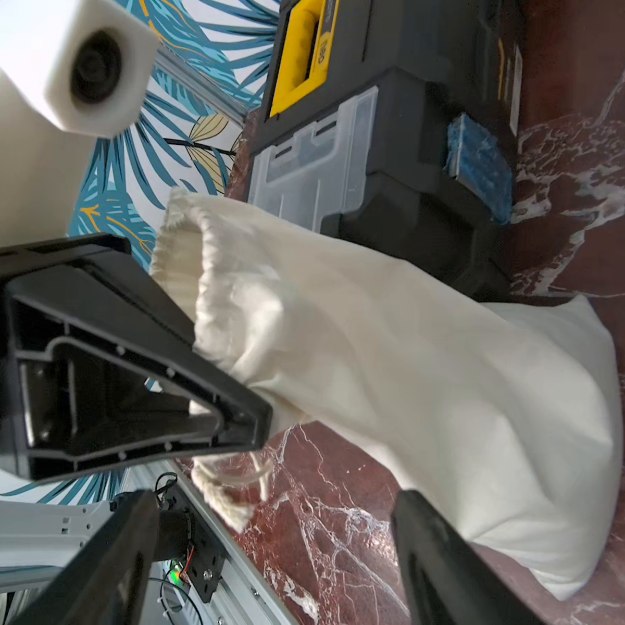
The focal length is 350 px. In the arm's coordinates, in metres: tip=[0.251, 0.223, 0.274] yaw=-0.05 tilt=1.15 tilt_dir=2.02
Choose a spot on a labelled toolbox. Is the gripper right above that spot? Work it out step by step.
Labelled toolbox: at (401, 66)
Where the gripper would land: (473, 504)
Error right in the picture ≈ 0.036 m (measured parallel to the ground, though from here the point appears left of the landing spot)
Error up in the picture ≈ 0.229 m
Picture right, in the arm's axes = (cos(yaw), sin(yaw)) = (cos(-0.05), sin(-0.05)) = (0.999, -0.050)
Picture up, in the arm's axes = (-sin(yaw), cos(yaw)) = (0.050, 0.999)
Move = error right × picture right + error up × picture up = 0.036 × (0.999, -0.050) + 0.229 × (0.050, 0.999) = (0.047, 0.227) m
New position = tip + move = (0.251, 0.223) + (0.047, 0.227) = (0.298, 0.450) m
Length of the move = √(0.047² + 0.227²) = 0.232 m
Lined up (within 0.02 m)? 0.232 ≥ 0.02, so no
